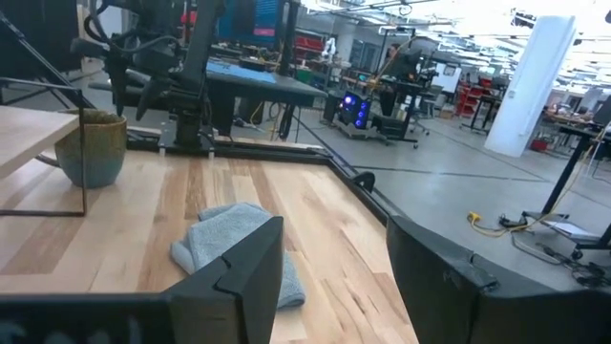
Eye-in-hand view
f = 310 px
Depth-wise, along the approach, the grey cloth located at (227,223) lies in front of the fingers by 0.293 metres.
Relative to the gripper, the grey cloth located at (227,223) is on the left.
